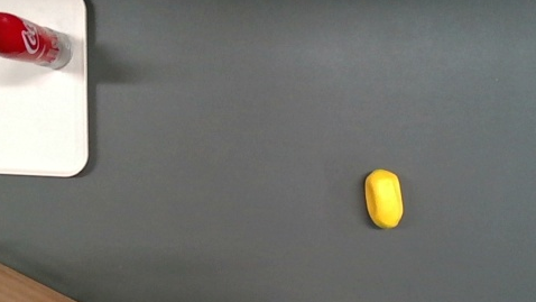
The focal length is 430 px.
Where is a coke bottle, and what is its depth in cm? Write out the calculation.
Location: (7, 35)
Opposite edges: (0, 55), (14, 15)
Size in pixels = √((14 − 0)² + (55 − 15)²) = 42 px
Real size ≈ 4.8 cm
Depth = focal length × real size / size in pixels = 430 × 4.8 / 42 = 49.1 cm
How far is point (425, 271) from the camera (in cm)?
63.5
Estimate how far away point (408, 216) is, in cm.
62.5
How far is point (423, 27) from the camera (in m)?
0.589
